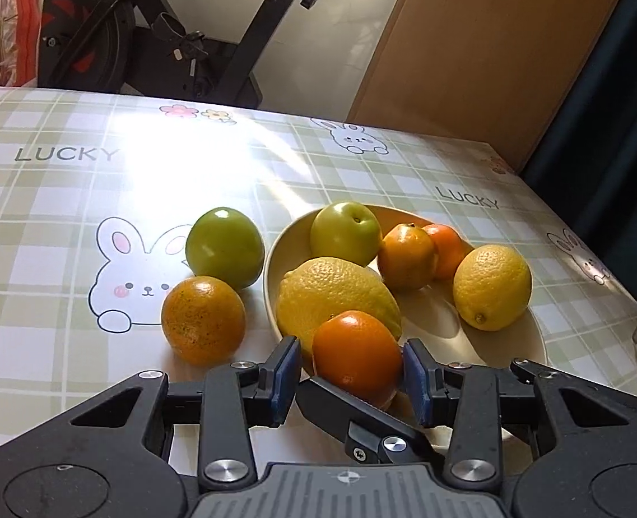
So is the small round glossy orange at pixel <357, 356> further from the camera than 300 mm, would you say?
No.
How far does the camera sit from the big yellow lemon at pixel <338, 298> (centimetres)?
19.3
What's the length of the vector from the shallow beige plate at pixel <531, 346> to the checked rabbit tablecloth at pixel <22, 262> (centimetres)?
32.9
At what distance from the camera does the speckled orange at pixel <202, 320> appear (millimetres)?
188
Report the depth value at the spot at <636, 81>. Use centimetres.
45.8
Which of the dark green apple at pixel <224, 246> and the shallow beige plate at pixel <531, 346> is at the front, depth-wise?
dark green apple
